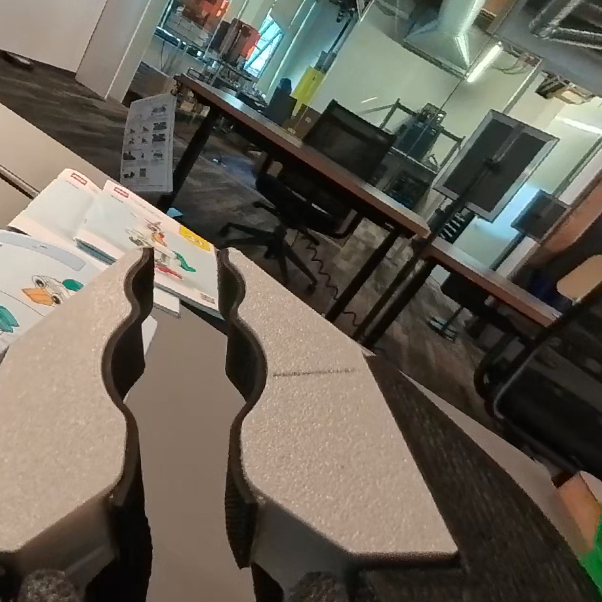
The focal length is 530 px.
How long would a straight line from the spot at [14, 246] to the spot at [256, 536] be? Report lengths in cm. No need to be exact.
27 centimeters
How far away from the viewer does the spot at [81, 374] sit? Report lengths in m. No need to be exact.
0.08 meters
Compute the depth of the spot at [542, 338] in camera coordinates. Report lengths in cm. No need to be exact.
188 centimeters
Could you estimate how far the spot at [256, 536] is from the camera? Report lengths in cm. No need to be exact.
7 centimeters
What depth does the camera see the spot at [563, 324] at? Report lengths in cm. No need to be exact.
185 centimeters
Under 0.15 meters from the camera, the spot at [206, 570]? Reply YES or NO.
NO
